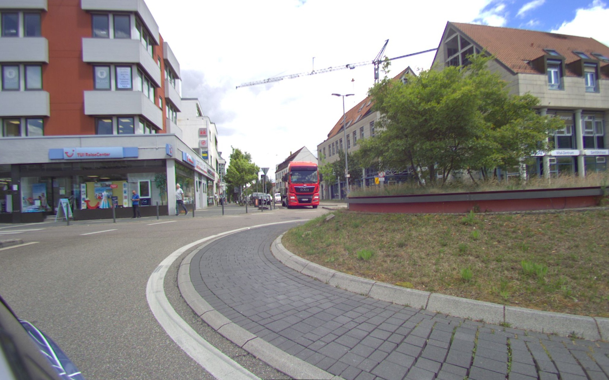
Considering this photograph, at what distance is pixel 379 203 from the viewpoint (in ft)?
25.7

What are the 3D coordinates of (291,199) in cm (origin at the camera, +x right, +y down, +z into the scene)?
(-66, 76, 2497)

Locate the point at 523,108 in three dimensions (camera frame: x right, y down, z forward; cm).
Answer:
(580, -202, 819)

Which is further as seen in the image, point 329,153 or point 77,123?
point 329,153

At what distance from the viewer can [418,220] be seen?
626 centimetres

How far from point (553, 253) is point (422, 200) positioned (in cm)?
275

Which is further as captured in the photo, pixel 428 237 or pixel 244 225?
pixel 244 225

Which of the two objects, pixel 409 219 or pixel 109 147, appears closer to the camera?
pixel 409 219

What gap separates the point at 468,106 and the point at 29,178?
24.2 meters

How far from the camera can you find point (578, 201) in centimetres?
618

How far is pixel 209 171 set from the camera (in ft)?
121

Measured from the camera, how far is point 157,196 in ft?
67.2

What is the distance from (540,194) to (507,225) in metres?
1.27

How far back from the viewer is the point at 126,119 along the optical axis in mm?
22759

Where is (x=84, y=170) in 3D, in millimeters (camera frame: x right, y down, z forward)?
(-13097, -1062, 19231)

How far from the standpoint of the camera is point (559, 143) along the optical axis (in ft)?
24.4

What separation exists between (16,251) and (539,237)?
457 inches

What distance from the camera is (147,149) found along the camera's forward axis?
19.6 metres

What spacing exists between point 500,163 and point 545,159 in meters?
2.20

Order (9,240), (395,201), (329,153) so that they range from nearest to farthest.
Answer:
(395,201) < (9,240) < (329,153)

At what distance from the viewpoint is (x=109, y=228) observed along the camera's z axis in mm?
13322

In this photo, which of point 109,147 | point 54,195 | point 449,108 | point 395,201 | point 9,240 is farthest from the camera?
point 54,195

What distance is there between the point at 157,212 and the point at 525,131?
1902 cm
